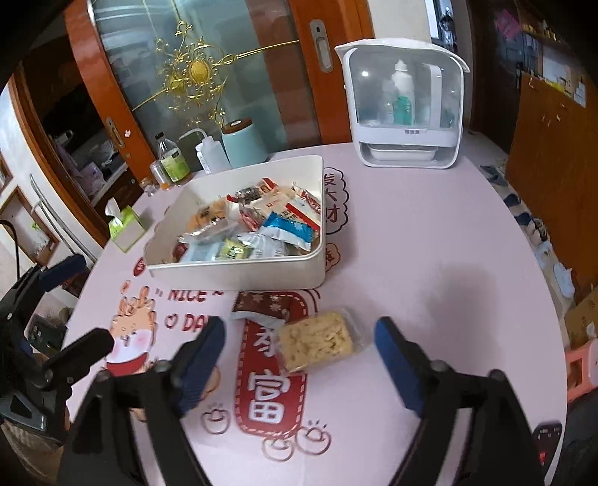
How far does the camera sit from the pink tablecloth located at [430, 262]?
about 0.313 m

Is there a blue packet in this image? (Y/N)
Y

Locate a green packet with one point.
[234, 252]

